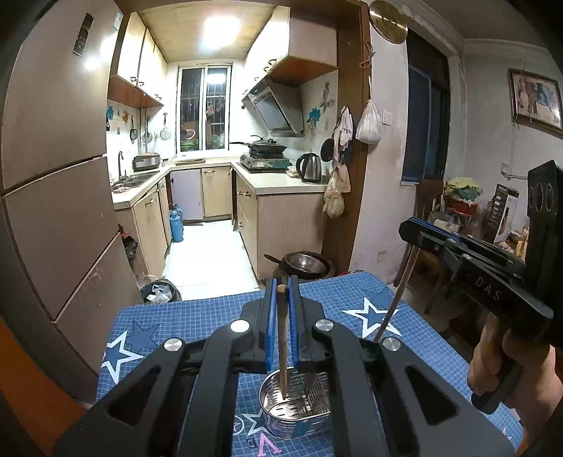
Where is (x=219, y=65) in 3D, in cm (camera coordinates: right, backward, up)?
(-92.8, -235.0, 241.8)

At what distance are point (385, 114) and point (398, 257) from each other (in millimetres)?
1171

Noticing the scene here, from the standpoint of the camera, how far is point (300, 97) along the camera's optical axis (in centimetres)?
173.5

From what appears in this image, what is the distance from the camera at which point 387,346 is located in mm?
63

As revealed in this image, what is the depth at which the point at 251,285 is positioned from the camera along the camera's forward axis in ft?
5.604

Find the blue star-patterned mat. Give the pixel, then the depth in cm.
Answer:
(197,323), 44.5 cm

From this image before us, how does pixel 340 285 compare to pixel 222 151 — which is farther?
pixel 222 151

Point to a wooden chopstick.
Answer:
(282, 338)

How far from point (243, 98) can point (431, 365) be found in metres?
3.087

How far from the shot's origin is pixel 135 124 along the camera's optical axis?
2075 mm

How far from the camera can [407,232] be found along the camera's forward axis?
0.525ft

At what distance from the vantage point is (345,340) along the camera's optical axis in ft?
0.227

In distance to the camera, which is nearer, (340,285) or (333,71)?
(340,285)

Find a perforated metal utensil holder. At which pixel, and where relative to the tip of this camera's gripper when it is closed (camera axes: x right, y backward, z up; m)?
(299, 408), offset (0.028, -0.141, -0.260)

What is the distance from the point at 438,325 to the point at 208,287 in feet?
6.052

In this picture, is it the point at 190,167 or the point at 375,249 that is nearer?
the point at 375,249

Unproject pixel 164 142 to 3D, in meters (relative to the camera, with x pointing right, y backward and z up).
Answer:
(-1.664, -2.525, 1.256)

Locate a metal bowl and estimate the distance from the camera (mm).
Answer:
(306, 264), 1537 mm

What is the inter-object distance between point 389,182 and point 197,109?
2.775 m

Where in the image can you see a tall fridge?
(53, 176)

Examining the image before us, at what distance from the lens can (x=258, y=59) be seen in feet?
5.345

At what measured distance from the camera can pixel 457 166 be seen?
4.938 feet
